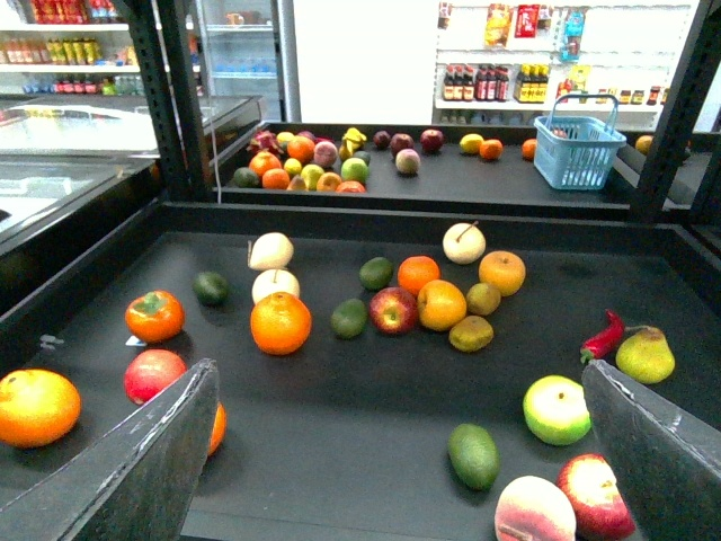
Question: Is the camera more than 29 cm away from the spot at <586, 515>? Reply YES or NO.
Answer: YES

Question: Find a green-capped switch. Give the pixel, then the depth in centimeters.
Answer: This image doesn't seem to have a green-capped switch in it.

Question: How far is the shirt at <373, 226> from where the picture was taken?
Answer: No shirt in view, so I can't say.

